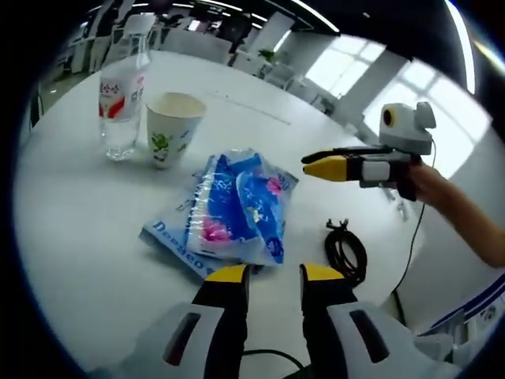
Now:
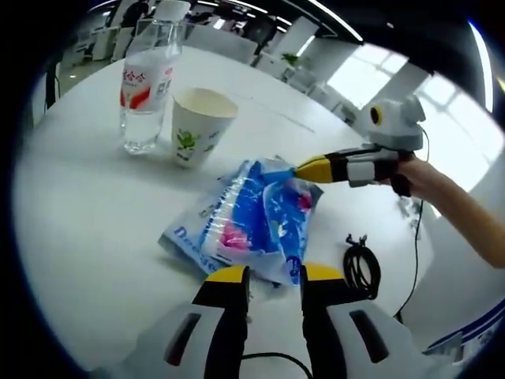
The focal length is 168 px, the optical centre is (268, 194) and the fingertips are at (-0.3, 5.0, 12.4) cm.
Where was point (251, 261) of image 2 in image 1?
[232, 249]
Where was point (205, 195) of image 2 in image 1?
[181, 191]
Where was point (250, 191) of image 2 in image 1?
[221, 184]
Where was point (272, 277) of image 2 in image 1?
[254, 261]
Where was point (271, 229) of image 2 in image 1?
[247, 216]
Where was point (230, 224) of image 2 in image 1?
[208, 219]
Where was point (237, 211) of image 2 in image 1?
[212, 205]
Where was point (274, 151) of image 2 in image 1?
[247, 143]
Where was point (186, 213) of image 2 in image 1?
[164, 209]
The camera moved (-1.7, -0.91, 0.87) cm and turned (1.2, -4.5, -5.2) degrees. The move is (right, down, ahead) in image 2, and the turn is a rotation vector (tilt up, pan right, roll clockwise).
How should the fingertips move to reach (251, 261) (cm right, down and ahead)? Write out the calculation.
Same point in image 1: (232, 249)
Lens distortion: too large to triangulate
Depth by eye ≈ 14.1 cm
Right of the camera ≈ -1.6 cm
Down from the camera ≈ 5.9 cm
From the fingertips = (right, down, depth) − fingertips = (-1.6, 5.9, 14.1) − (-0.3, 5.0, 12.4) = (-1.3, 0.9, 1.7) cm
Between the fingers? no
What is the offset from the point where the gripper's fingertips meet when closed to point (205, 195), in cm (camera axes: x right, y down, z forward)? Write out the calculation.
Same point in image 1: (181, 191)
Lens distortion: small
With the camera's turn undone = (181, 191) rotated by (-1.2, 4.5, 5.2) degrees = (198, 188)
Disparity in x = 198 − 205 = -7 px, too small to triangulate
Depth by eye ≈ 16.6 cm
Right of the camera ≈ -6.6 cm
Down from the camera ≈ 0.1 cm
From the fingertips = (right, down, depth) − fingertips = (-6.6, 0.1, 16.6) − (-0.3, 5.0, 12.4) = (-6.3, -4.9, 4.2) cm
Between the fingers? no
